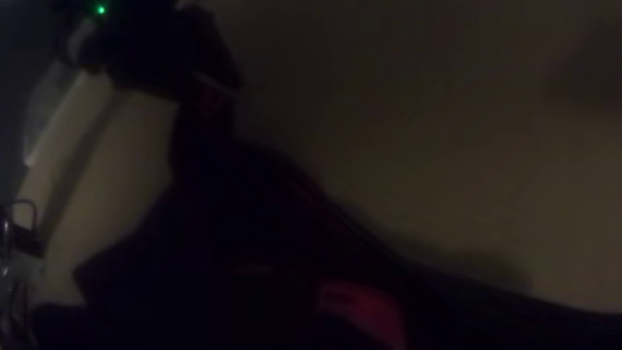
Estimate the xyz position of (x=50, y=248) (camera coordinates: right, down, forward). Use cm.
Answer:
(-39.6, 10.7, 45.7)

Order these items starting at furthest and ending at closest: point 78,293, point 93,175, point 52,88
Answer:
point 52,88
point 93,175
point 78,293

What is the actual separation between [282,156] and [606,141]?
0.237m

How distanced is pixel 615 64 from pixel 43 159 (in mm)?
854

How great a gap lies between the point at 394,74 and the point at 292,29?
0.136m

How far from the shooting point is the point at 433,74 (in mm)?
261

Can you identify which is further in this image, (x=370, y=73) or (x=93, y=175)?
(x=93, y=175)

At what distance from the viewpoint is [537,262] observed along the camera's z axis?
0.589 feet

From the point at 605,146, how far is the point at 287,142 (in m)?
0.234

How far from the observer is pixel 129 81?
24.7 cm

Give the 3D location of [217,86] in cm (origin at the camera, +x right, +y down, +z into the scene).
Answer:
(-8.7, -8.1, 33.2)

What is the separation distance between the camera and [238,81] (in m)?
0.355

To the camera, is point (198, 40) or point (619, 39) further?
point (198, 40)

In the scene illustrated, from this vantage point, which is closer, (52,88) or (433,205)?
(433,205)

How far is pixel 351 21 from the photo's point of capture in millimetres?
326

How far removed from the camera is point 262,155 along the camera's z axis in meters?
0.298

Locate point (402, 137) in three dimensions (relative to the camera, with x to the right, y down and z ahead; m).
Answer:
(0.063, -0.026, 0.253)

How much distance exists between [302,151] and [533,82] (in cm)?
17.9

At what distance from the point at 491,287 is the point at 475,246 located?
26mm

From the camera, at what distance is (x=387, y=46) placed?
0.960ft

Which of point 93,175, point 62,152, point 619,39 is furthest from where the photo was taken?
point 62,152

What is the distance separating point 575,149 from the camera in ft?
0.623

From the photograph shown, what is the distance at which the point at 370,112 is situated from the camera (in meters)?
0.274
